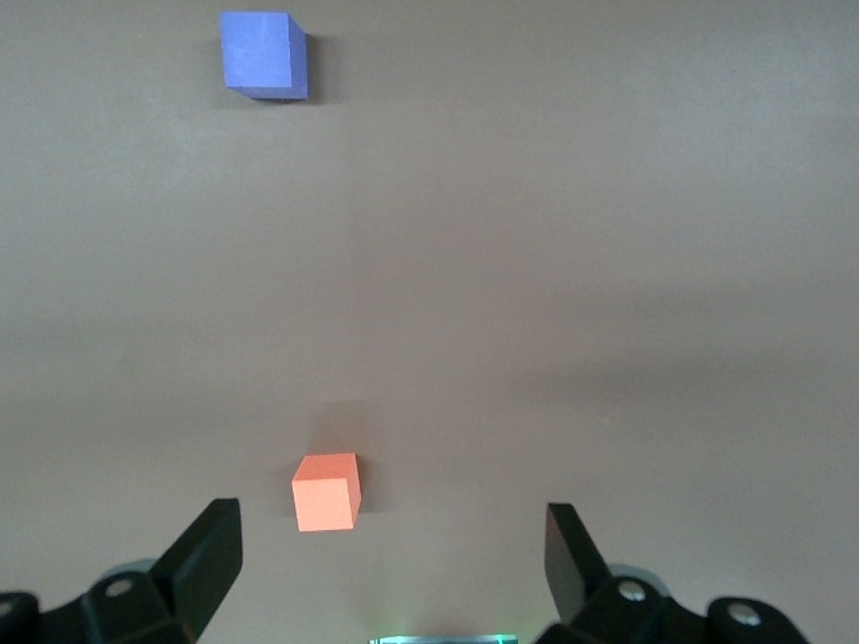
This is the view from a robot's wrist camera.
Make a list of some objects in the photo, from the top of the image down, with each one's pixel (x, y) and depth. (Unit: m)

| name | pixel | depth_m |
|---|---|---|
| blue cube | [263, 52] | 0.452 |
| orange cube | [326, 493] | 0.562 |

